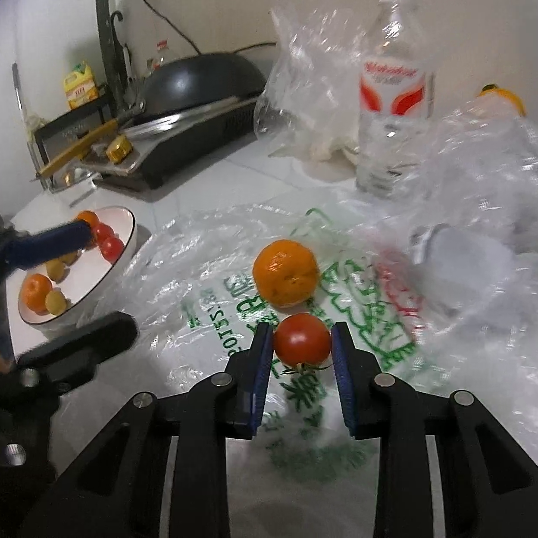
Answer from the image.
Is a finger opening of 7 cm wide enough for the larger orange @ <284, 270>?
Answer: Yes.
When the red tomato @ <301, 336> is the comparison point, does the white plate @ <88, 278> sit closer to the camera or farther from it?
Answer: Farther.
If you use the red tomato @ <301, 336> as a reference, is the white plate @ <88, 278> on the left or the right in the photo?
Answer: Left.
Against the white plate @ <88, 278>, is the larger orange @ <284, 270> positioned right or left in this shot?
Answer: Right.
